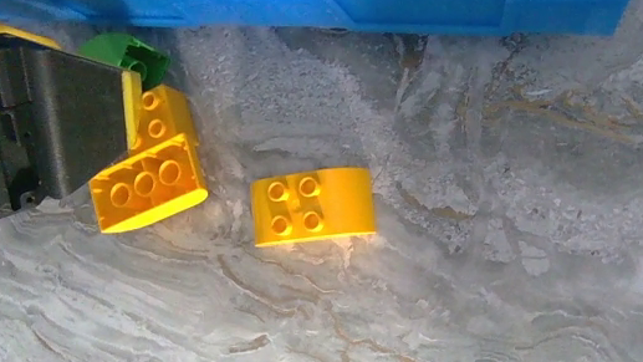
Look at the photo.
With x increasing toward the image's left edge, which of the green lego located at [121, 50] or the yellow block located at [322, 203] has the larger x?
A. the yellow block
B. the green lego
B
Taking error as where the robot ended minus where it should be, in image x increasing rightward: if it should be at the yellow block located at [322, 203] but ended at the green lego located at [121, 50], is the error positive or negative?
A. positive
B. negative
B
